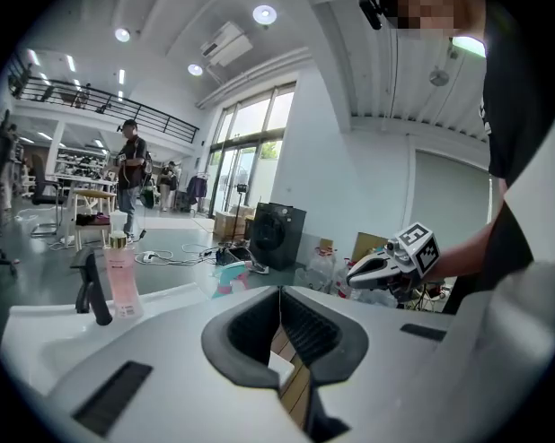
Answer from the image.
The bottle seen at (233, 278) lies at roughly 0.9 feet from the camera.
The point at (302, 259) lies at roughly 7.9 feet from the camera.
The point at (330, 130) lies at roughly 7.4 feet from the camera.
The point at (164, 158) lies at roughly 16.2 feet from the camera.
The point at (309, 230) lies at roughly 8.2 feet from the camera.
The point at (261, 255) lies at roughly 6.7 feet from the camera.
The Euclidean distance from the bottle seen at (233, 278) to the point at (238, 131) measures 17.5 feet.
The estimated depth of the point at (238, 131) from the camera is 13.8 feet.
